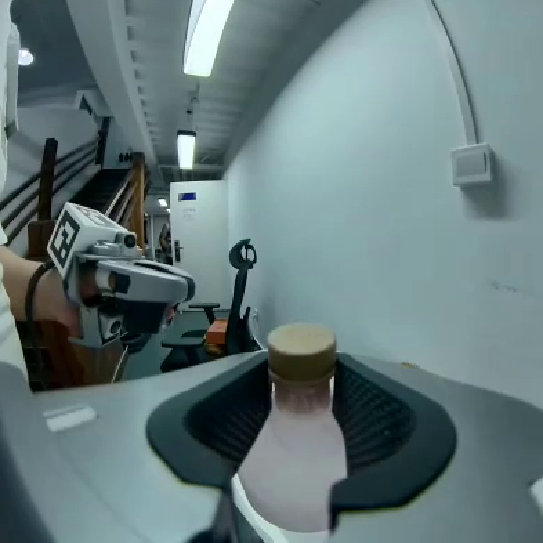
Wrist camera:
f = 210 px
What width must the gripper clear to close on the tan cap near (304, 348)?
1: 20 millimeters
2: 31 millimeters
2
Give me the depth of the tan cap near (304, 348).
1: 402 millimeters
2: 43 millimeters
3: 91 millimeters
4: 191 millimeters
3
